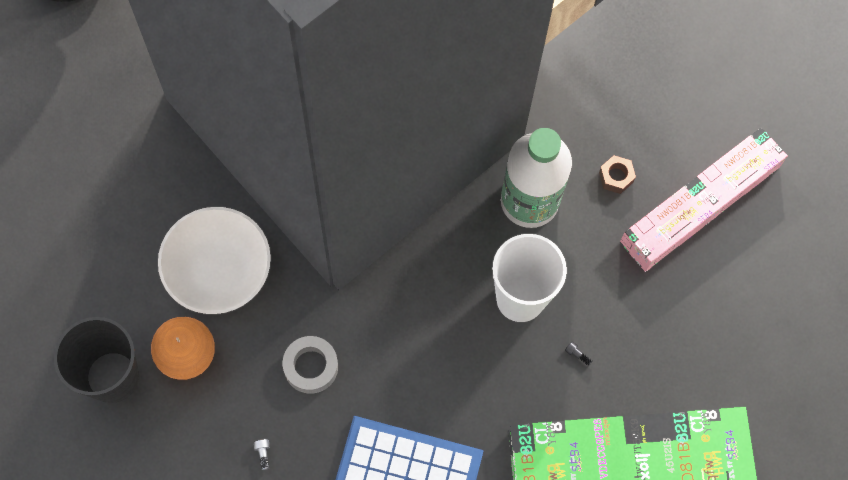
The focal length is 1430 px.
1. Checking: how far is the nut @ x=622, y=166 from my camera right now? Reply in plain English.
Maybe 1.47 m.
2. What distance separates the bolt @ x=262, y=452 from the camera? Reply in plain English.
Maybe 1.38 m.
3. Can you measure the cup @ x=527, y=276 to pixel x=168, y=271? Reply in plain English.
~0.36 m
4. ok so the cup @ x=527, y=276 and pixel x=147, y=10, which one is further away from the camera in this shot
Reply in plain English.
It would be the cup @ x=527, y=276.
